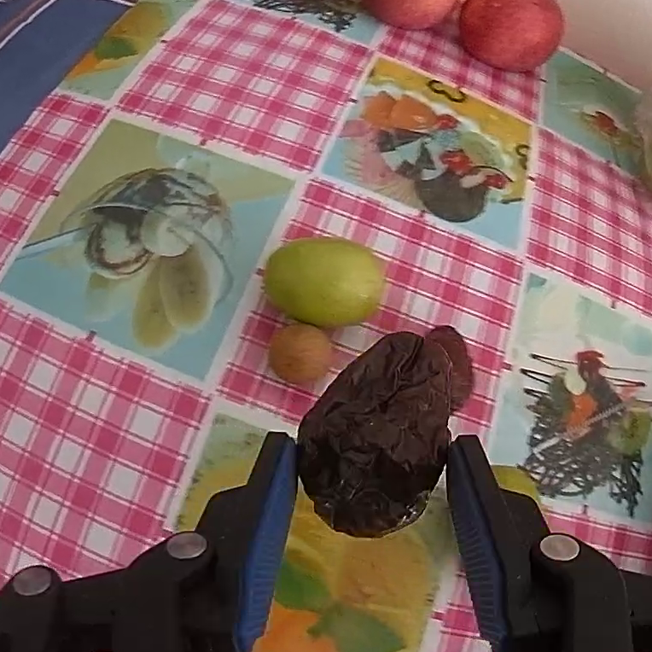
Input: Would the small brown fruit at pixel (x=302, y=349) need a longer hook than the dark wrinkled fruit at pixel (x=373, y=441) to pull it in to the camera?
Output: yes
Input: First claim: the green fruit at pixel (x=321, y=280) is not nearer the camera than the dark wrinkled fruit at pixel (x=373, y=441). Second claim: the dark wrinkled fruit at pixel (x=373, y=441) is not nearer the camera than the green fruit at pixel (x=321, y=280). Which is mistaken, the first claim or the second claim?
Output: the second claim
